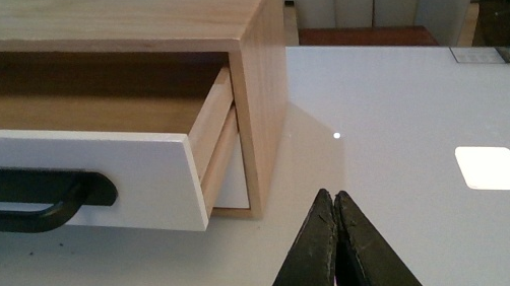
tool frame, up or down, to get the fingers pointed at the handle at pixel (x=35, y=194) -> In the end effector's frame, the vertical direction toward the handle at pixel (x=35, y=194) is down.
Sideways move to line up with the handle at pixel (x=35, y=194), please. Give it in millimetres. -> 180 millimetres left to line up with the handle at pixel (x=35, y=194).
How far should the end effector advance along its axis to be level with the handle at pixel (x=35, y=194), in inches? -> That'd be 4.8 inches.
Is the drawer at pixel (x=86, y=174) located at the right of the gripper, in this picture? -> no
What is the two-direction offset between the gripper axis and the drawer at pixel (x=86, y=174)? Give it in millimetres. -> The sideways and vertical offset from the gripper's axis to the drawer at pixel (x=86, y=174) is 142 millimetres left and 91 millimetres down.
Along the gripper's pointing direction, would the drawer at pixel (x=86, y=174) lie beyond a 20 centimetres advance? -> no
